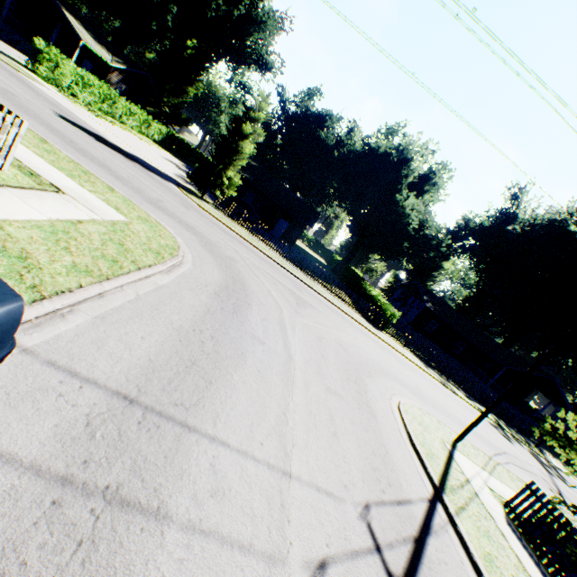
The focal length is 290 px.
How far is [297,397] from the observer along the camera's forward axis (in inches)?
263

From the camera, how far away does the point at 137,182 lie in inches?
553

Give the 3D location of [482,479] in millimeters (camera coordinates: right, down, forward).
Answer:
(6524, 6403, 9688)

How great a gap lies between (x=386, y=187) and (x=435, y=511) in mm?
39224

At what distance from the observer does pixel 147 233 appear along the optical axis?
8945 millimetres

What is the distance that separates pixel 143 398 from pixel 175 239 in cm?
729

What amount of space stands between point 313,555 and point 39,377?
399 cm

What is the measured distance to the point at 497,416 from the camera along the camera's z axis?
25.9 metres

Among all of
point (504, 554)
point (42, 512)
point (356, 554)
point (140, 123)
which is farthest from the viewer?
point (140, 123)

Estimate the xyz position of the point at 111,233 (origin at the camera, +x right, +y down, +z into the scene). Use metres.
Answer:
(-4.52, -1.39, 7.37)

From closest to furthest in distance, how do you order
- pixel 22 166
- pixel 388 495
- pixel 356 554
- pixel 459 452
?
pixel 356 554 < pixel 388 495 < pixel 22 166 < pixel 459 452

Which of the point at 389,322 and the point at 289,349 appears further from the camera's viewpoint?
the point at 389,322

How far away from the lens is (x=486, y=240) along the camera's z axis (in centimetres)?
5253

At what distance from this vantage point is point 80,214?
7.22m

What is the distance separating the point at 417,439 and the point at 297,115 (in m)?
55.5

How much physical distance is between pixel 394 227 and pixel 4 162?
35.2 meters

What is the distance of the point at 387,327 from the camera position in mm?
24594

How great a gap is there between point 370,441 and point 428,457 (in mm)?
2580

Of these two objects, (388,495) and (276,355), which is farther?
(276,355)

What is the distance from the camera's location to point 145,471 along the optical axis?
323 cm

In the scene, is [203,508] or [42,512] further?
[203,508]

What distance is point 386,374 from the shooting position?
13508 mm

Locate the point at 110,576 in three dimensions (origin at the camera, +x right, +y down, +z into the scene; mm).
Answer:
(-1462, 2365, 2369)
